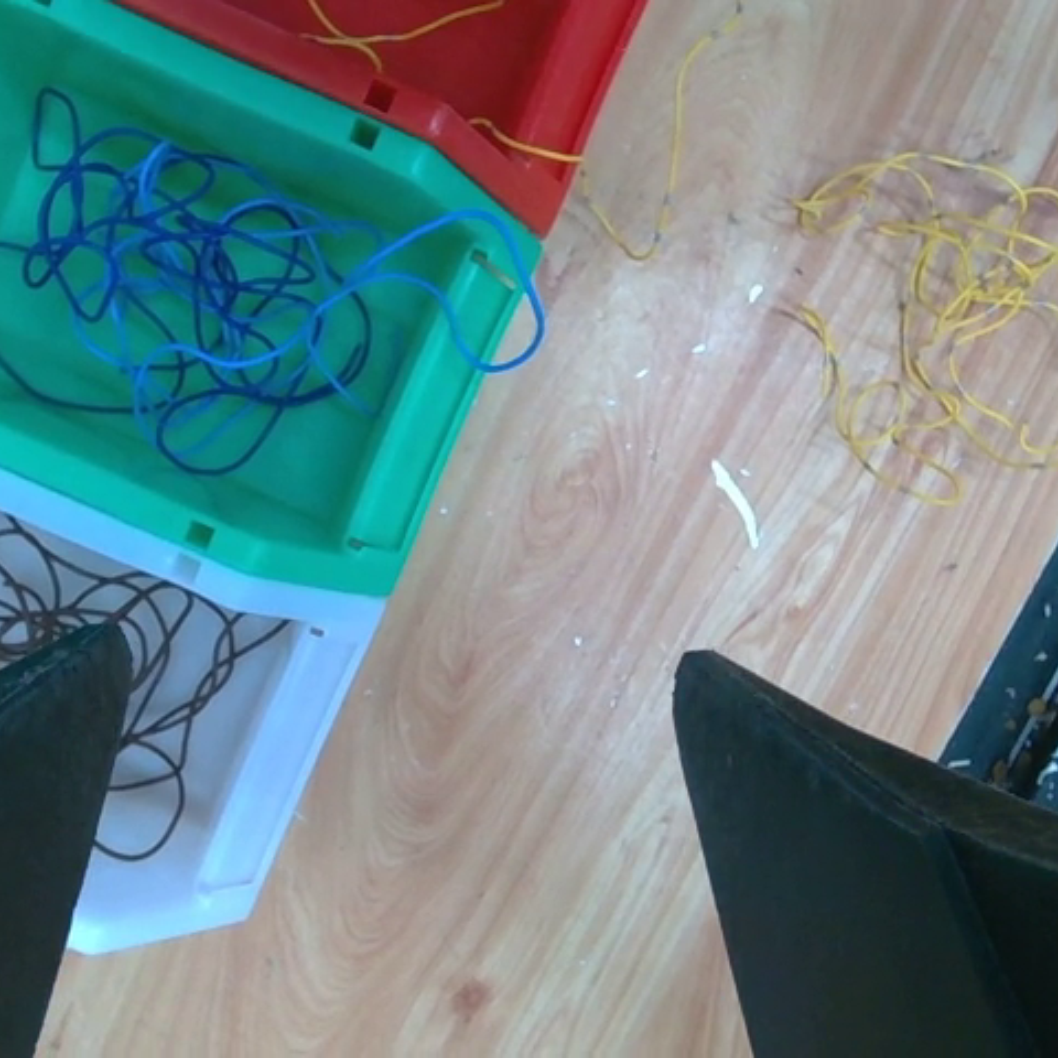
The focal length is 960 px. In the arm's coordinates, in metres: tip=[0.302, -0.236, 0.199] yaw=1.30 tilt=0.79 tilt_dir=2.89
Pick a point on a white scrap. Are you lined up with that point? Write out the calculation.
White scrap: pixel (719, 472)
Going straight down, the gripper lands at: (416, 555)
Gap right in the picture: about 0.105 m
Gap up in the picture: about 0.027 m
Picture right, in the arm's axes = (cos(yaw), sin(yaw)) = (cos(1.30), sin(1.30)) = (0.267, 0.964)
Picture up, in the arm's axes = (-sin(yaw), cos(yaw)) = (-0.964, 0.267)
Move = gap right * picture right + gap up * picture up = 0.105 * (0.267, 0.964) + 0.027 * (-0.964, 0.267) = (0.002, 0.108) m
New position = tip + move = (0.302, -0.236) + (0.002, 0.108) = (0.304, -0.128) m
Distance to move = sqrt(0.002^2 + 0.108^2) = 0.108 m
Lined up (within 0.02 m)? 0.108 >= 0.02, so no
